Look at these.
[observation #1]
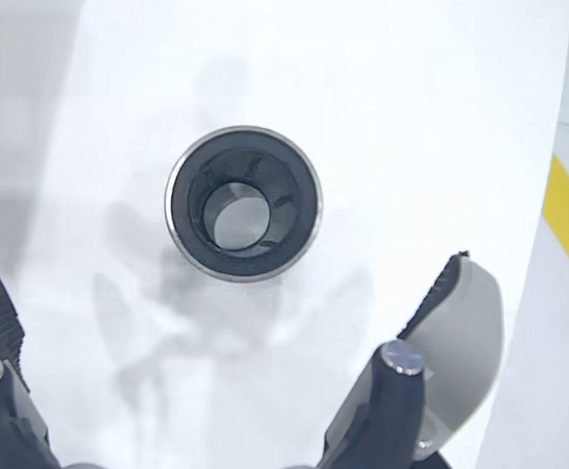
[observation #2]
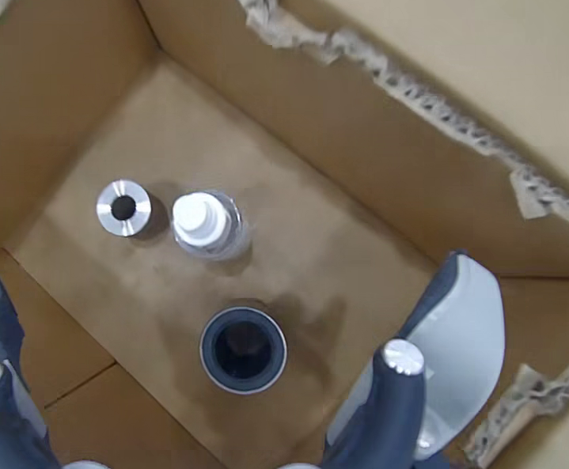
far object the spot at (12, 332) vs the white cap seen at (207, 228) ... The white cap seen at (207, 228).
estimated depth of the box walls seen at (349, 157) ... 23.7 cm.
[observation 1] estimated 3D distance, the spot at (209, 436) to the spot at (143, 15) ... 22.0 cm.
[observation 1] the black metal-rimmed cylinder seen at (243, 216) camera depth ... 18.9 cm.
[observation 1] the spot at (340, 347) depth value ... 19.7 cm.
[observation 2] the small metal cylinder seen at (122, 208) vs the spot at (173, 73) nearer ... The small metal cylinder seen at (122, 208).
